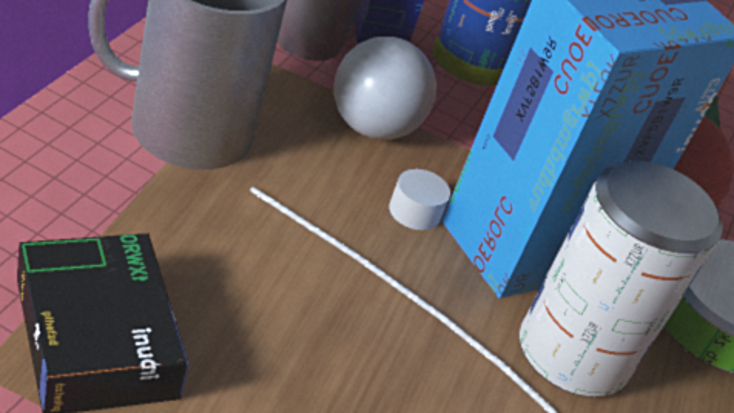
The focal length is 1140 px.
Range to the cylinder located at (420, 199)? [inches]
27.3
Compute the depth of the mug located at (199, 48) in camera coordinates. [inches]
25.0
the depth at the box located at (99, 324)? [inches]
21.5
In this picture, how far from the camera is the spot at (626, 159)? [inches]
25.0
